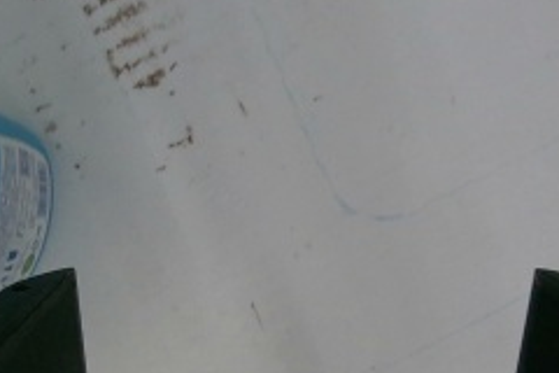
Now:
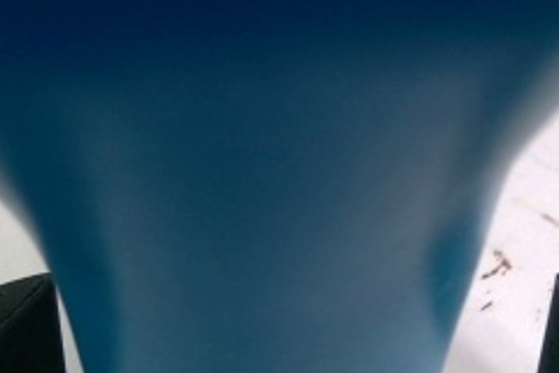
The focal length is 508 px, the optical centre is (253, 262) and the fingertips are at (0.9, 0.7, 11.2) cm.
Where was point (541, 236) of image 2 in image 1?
[227, 121]
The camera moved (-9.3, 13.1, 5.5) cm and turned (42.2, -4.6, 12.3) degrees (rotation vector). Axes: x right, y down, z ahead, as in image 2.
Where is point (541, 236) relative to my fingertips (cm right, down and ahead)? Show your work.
Same point in image 1: (227, 121)
Lens distortion: small
Without the rotation = (227, 121) rotated by (-42.2, 4.6, -12.3) degrees = (281, 519)
Disparity in y = 519 − 236 = 283 px
Pixels from centre = 519 − 262 = 257 px
Depth = (focal length × move down − pixels from centre × move ahead) / disparity = (508 × 13.1 − 257 × 5.5) / 283 = (6654.8 − 1413.5) / 283 = 5241.3 / 283 = 18.5 cm
Right of the camera = (x − centre x) × depth / focal length = (541 − 253) × 18.5 / 508 = 10.5 cm
Down from the camera = (y − centre y) × depth / focal length = (236 − 262) × 18.5 / 508 = -0.9 cm
From the fingertips = (right, down, depth) − fingertips = (10.5, -0.9, 18.5) − (0.9, 0.7, 11.2) = (9.6, -1.6, 7.3) cm
Between the fingers? no
